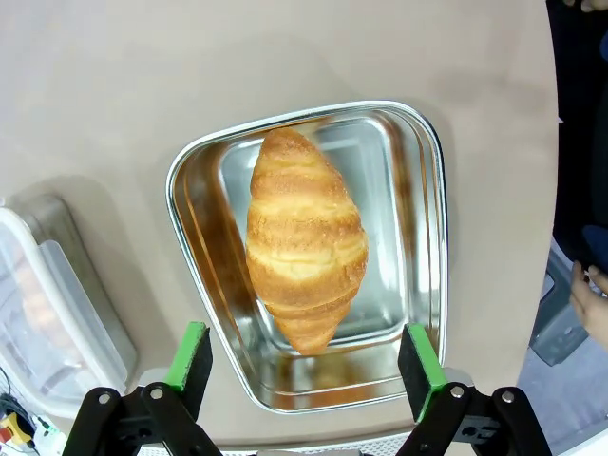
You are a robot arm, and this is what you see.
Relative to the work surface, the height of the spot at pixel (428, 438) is 15.4 centimetres.
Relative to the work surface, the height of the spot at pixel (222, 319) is 5.1 centimetres.
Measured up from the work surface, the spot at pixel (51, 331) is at 4.9 centimetres.
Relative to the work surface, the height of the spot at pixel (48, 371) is 3.2 centimetres.
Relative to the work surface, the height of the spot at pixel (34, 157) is 0.0 centimetres.
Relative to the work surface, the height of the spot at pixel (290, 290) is 4.8 centimetres.
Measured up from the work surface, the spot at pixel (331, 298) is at 4.5 centimetres.
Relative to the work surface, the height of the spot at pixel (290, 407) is 5.4 centimetres.
